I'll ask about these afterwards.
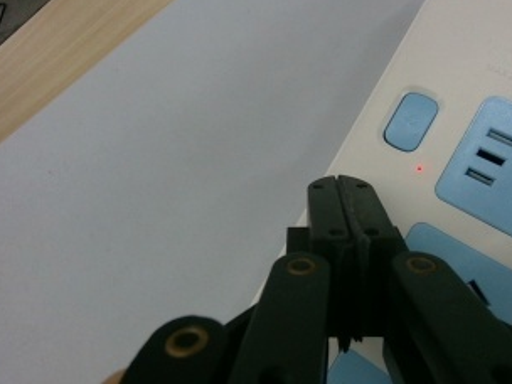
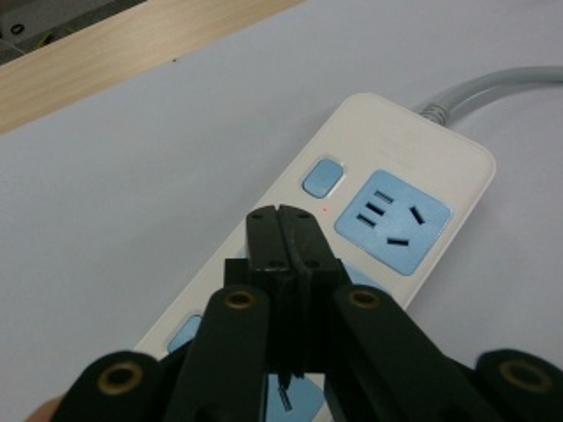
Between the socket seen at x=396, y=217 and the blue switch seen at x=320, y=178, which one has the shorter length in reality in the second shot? the blue switch
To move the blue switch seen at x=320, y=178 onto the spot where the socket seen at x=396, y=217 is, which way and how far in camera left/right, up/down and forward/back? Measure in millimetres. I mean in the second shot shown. right 27 mm / down 16 mm / back 12 mm
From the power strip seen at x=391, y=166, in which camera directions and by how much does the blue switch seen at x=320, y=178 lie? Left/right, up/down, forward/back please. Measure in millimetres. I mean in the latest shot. left 29 mm / down 5 mm / forward 3 mm
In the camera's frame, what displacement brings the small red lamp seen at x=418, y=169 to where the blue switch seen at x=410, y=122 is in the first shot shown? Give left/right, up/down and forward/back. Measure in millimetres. left 2 mm / up 14 mm / forward 3 mm
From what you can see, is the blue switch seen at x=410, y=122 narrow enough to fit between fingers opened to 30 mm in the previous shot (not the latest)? yes
